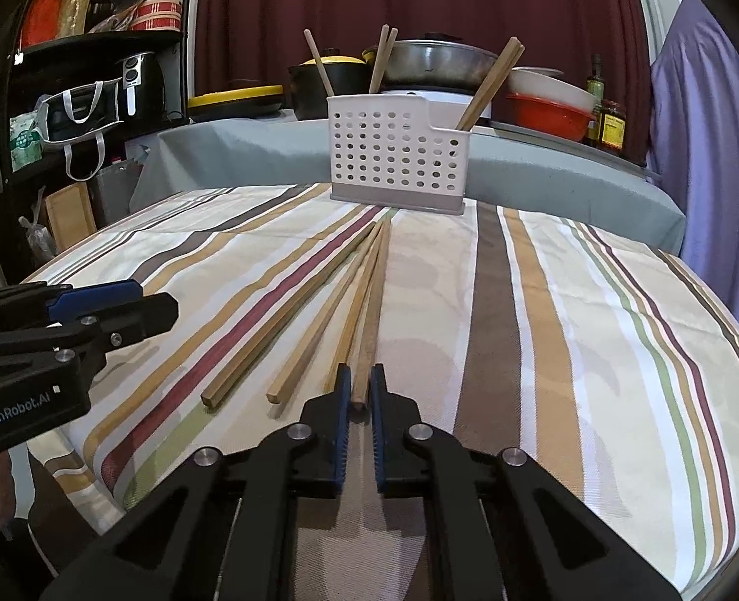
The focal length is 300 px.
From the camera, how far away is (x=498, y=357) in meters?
0.15

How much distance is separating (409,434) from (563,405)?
93mm

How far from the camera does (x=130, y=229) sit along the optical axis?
33.8 cm

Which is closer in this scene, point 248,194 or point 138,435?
point 138,435

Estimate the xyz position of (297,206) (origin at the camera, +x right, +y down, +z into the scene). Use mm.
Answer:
(-95, -125, 377)

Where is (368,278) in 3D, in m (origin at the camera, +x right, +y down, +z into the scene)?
(-0.001, -0.016, 0.208)

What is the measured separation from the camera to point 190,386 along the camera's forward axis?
125 millimetres

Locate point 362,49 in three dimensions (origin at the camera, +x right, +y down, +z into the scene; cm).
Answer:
(-1.9, -88.6, 79.1)

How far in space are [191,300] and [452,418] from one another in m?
0.18

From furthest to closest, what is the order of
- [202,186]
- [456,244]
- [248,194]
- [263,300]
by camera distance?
[202,186]
[248,194]
[456,244]
[263,300]

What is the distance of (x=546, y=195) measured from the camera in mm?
426

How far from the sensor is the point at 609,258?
0.27 metres

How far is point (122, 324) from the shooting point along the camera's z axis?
8.7cm

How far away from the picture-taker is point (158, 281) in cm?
20.9

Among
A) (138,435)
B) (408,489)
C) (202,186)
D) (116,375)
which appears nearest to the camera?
(408,489)

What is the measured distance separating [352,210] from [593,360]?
30.2 centimetres

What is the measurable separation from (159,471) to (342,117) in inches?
15.51

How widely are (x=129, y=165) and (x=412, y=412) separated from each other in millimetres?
1107

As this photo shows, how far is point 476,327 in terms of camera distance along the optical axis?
0.17 metres

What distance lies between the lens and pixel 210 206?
397 mm

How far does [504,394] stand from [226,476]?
119 mm

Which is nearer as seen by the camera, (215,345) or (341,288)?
(215,345)

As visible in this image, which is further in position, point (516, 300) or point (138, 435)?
point (516, 300)
